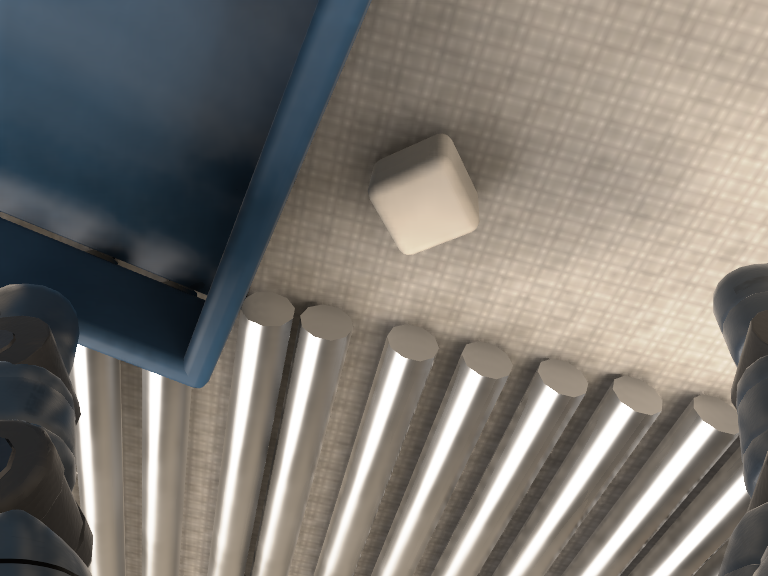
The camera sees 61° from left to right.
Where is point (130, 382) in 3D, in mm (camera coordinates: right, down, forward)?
(-89, 33, 226)

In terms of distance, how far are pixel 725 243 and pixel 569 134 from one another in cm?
5.4

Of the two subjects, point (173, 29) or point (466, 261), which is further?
point (466, 261)

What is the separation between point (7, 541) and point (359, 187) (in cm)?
11.9

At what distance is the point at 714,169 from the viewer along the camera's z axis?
162 millimetres

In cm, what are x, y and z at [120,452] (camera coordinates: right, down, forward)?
(-9.6, 6.0, 23.6)

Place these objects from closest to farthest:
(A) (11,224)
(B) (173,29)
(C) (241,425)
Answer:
(B) (173,29)
(A) (11,224)
(C) (241,425)

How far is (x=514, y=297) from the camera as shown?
190 mm

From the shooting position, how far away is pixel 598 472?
0.684 feet

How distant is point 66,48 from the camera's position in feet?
0.506

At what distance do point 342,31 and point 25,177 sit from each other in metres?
0.112

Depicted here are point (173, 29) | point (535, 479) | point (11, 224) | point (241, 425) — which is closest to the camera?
point (173, 29)

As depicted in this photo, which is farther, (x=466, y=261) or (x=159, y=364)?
(x=466, y=261)

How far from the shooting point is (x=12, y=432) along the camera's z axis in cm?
9.2

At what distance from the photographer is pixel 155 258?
18.9cm

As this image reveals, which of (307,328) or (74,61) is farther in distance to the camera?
(307,328)

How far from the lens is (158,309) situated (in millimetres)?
173

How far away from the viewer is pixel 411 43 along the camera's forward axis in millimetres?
150

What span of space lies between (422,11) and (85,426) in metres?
0.171

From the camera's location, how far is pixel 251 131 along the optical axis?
0.533 ft

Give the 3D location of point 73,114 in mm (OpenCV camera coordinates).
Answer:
(-79, -44, 164)

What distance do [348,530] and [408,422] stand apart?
0.061 meters

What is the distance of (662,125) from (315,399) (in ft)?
0.405
